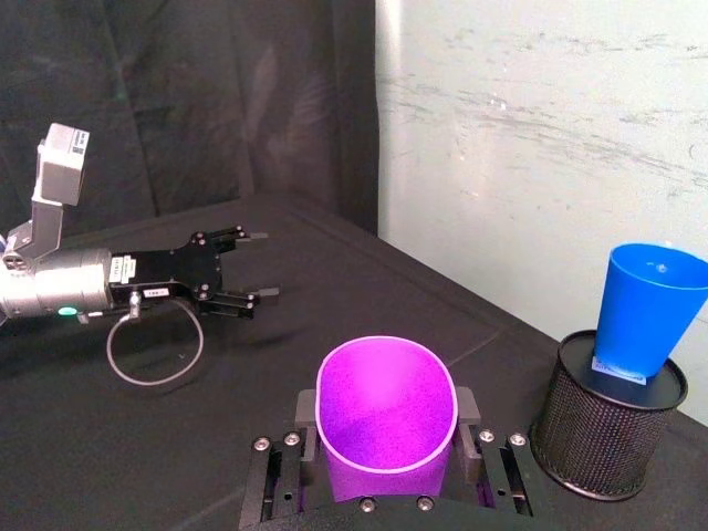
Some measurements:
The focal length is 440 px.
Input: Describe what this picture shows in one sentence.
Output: A gripper holds a purple cup over a dark surface, with another robot gripper on the left and a blue cup resting on a black mesh container on the right.
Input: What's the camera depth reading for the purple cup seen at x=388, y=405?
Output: ~17.4 cm
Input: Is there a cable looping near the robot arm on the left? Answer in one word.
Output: Yes
